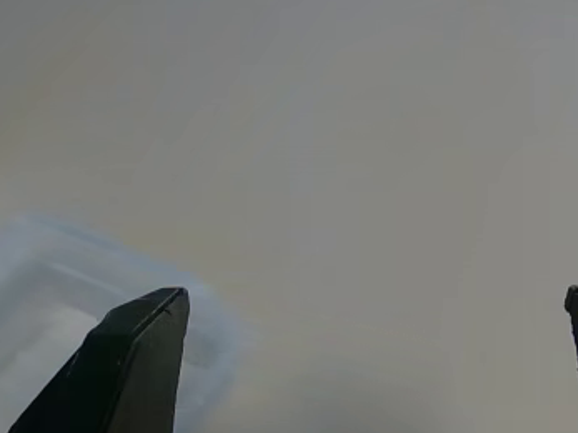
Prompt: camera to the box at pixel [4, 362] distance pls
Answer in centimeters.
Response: 27.5 centimeters, roughly.

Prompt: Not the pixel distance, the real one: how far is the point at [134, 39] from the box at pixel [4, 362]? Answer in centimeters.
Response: They're about 28.2 centimeters apart.

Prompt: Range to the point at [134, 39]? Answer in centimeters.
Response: Its depth is about 48.6 centimeters.

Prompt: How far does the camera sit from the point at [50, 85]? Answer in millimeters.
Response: 451 millimeters.

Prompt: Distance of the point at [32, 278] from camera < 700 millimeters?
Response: yep

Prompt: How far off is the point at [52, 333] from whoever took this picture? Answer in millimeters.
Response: The depth is 284 millimeters.

